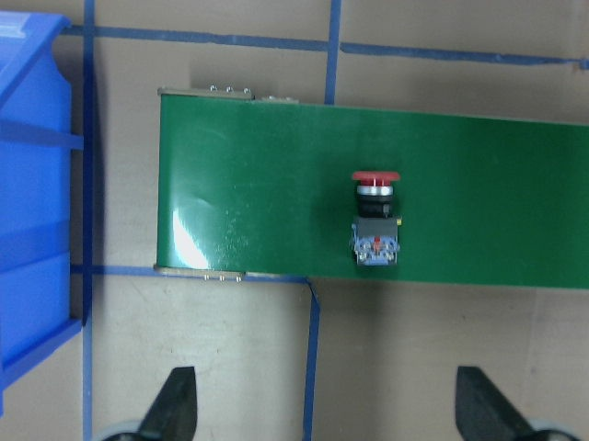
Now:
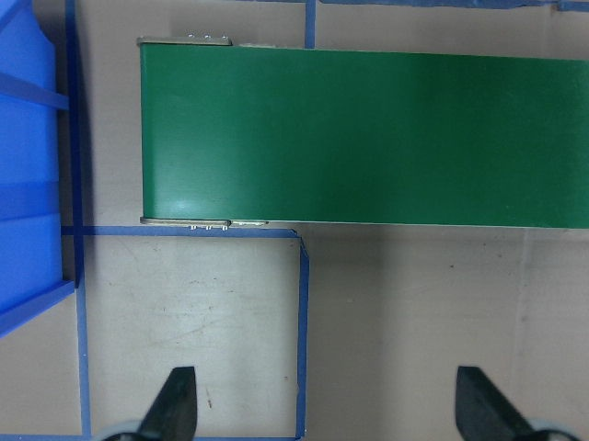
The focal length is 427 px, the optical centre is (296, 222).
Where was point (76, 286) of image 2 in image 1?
[83, 324]
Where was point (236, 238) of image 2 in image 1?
[247, 282]
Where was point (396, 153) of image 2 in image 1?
[414, 212]
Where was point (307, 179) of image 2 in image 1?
[324, 235]
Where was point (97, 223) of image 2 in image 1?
[107, 263]
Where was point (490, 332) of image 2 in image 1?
[498, 383]
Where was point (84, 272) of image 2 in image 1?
[91, 311]
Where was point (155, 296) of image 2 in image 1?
[163, 337]
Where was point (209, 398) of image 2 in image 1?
[212, 439]
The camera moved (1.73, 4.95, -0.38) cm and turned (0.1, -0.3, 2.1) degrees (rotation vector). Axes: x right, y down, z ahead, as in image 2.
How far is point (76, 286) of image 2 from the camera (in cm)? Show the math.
Same point in image 1: (83, 324)
Lens distortion: small
Corrected for the turn = (83, 324) rotated by (-0.1, 0.3, -2.1) degrees = (90, 332)
Parallax in y = 332 - 286 = 46 px
Pixels from centre = 332 - 222 = 110 px
Depth = (focal length * move down - pixels from centre * move ahead) / parallax = (427 * 4.95 - 110 * (-0.38)) / 46 = (2113.65 - (-41.8)) / 46 = 2155.45 / 46 = 46.9 cm
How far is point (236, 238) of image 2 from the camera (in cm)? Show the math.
Same point in image 1: (247, 282)
Lens distortion: small
Corrected for the turn = (247, 282) rotated by (-0.1, 0.3, -2.1) degrees = (251, 284)
Parallax in y = 284 - 238 = 46 px
Pixels from centre = 284 - 222 = 62 px
Depth = (focal length * move down - pixels from centre * move ahead) / parallax = (427 * 4.95 - 62 * (-0.38)) / 46 = (2113.65 - (-23.56)) / 46 = 2137.21 / 46 = 46.5 cm
